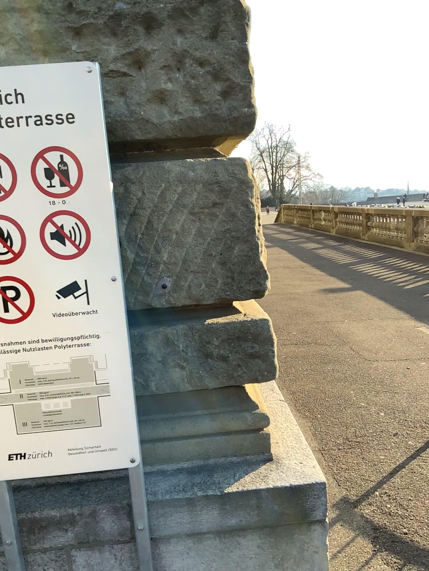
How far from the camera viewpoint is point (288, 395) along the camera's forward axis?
377 cm

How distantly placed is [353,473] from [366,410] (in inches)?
33.1

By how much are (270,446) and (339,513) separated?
1029 millimetres

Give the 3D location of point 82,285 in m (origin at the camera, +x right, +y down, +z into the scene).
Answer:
(-0.35, 0.02, 1.26)

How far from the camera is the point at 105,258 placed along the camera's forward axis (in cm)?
125

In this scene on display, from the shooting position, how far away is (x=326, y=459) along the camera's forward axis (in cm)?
291

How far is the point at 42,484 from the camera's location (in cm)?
136

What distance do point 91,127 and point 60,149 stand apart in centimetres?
10

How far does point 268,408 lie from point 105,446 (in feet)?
2.27

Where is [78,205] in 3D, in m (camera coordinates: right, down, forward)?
(-0.35, -0.19, 1.23)

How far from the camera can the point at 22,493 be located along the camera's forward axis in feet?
4.46

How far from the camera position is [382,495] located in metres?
2.53

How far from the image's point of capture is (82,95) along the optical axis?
1217 millimetres

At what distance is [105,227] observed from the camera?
1.24 m

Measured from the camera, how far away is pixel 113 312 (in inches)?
50.6

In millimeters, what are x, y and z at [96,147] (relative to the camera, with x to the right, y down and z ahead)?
(-298, -335, 1203)
